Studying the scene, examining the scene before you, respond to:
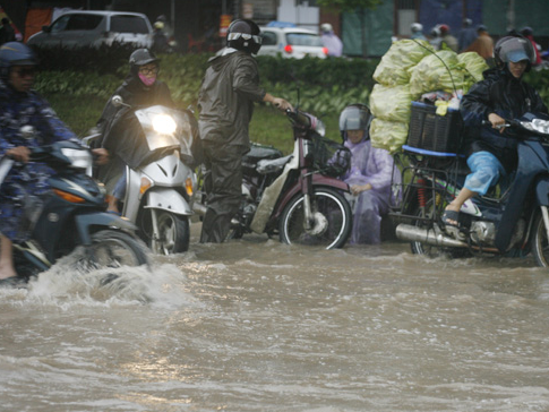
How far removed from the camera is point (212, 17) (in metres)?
70.3

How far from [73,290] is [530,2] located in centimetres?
5161

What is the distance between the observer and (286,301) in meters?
13.1

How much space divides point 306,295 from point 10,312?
2337mm

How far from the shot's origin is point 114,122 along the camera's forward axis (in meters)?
16.6

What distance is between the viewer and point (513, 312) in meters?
12.5

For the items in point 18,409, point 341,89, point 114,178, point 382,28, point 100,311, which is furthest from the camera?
point 382,28

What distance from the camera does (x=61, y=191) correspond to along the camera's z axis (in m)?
12.2

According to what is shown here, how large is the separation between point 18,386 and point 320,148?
9.04 metres

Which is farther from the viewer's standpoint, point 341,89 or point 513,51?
point 341,89

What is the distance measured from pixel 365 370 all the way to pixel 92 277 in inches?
121

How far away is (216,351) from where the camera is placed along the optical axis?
1032 cm

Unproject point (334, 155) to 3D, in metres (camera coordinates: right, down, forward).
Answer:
(0.53, -0.45, 17.84)

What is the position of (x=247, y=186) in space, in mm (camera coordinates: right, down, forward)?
(-258, -188, 19033)

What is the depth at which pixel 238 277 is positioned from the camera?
1491 cm

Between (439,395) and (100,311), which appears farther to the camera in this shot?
(100,311)

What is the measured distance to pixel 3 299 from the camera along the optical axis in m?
12.6

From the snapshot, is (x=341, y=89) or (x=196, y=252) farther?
(x=341, y=89)

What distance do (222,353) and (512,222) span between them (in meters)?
5.61

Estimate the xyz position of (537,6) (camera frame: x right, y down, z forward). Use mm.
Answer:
(8216, -6250, 62617)

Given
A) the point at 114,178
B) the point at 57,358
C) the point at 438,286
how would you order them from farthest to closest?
1. the point at 114,178
2. the point at 438,286
3. the point at 57,358

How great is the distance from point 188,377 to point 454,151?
23.5 feet

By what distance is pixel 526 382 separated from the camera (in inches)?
365
